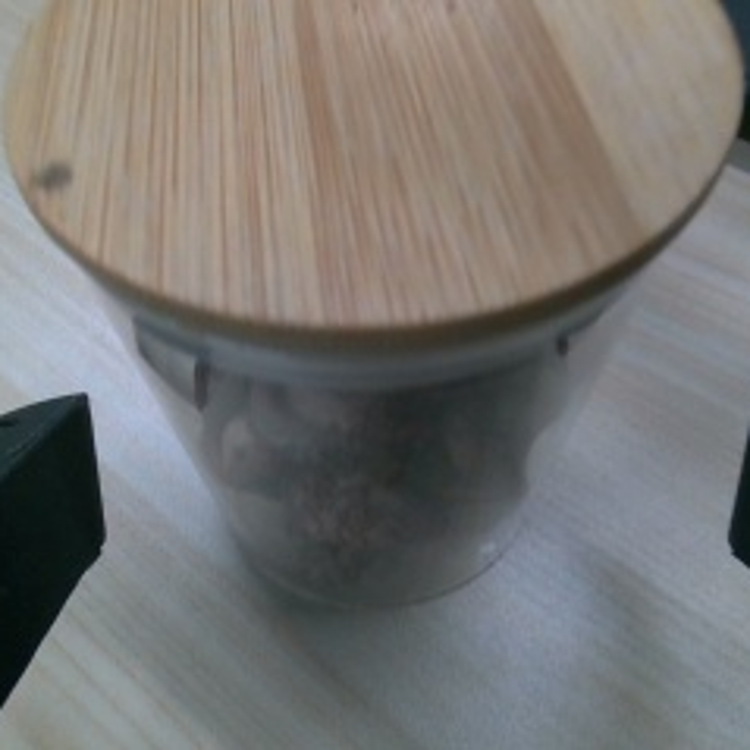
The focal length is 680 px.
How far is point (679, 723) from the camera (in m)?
0.110
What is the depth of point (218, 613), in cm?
12.2
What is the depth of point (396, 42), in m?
0.063
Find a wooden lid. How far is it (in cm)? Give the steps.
Location: (343, 174)
Endpoints: (14, 174), (717, 174)
Span in pixels = 717 - 14 = 703 px
Real span ≈ 5.7 cm
Distance from the camera = focal length * real span / span in pixels = 680 * 5.7 / 703 = 5.5 cm
